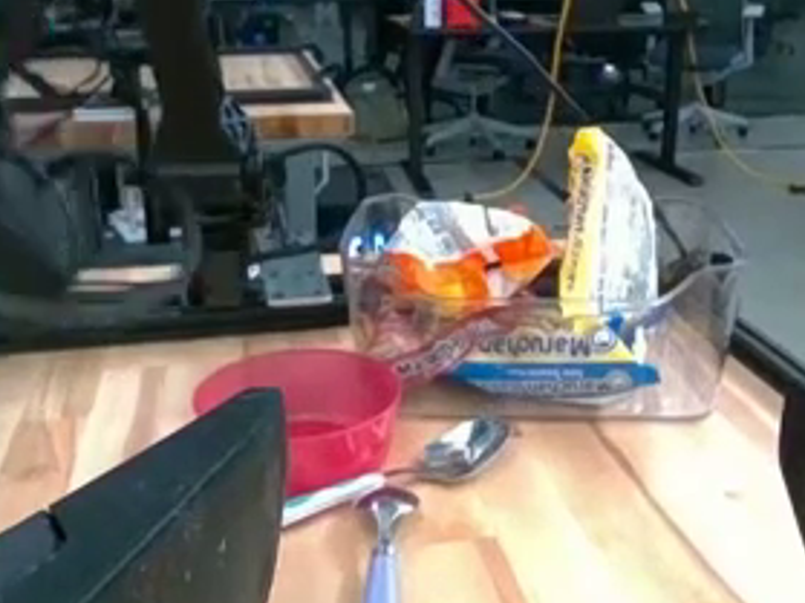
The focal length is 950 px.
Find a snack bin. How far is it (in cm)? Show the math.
Location: (491, 359)
Edges: (349, 304), (738, 312)
Apparent span = √((738 − 349)² + (312 − 304)²) = 389 px
Real span ≈ 25.5 cm
Depth = focal length × real span / apparent span = 950 × 25.5 / 389 = 62.3 cm
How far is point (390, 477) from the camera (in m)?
0.53
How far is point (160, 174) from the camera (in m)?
0.65
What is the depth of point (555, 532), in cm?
48.4
